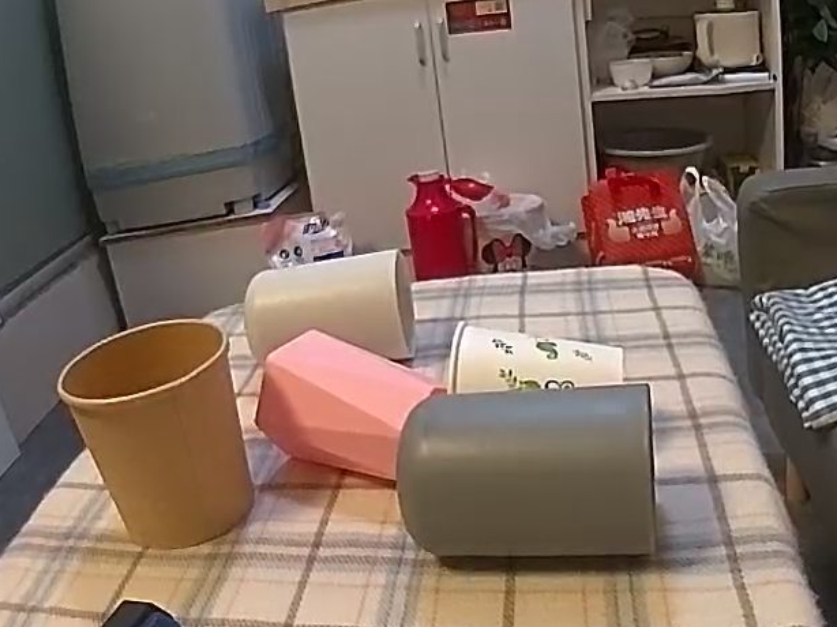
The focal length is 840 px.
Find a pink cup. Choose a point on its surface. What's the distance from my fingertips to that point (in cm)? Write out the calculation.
Where the fingertips would meet: at (547, 601), depth: about 12.9 cm
Pink cup: at (340, 404), depth: about 39.7 cm
Ahead = object depth - fingertip depth = 39.7 - 12.9 = 26.8 cm
Right of the fingertips: about -9.8 cm
Down from the fingertips: about -2.0 cm
Straight-line distance = sqrt(ahead^2 + right^2 + down^2) = sqrt(26.8^2 + (-9.8)^2 + (-2.0)^2) = 28.6 cm
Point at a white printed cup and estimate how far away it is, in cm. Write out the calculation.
Position in the image: (535, 359)
Edge pixels: (449, 359), (623, 359)
Apparent size = 623 - 449 = 174 px
Actual size: about 8.3 cm
Distance from the camera = focal length * actual size / apparent size = 840 * 8.3 / 174 = 40.1 cm
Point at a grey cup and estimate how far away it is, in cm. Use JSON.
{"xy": [530, 475], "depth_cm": 32.2}
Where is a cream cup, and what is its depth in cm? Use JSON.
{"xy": [330, 304], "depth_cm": 50.2}
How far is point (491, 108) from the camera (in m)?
1.913
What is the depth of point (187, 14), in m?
1.692
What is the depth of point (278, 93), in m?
2.006
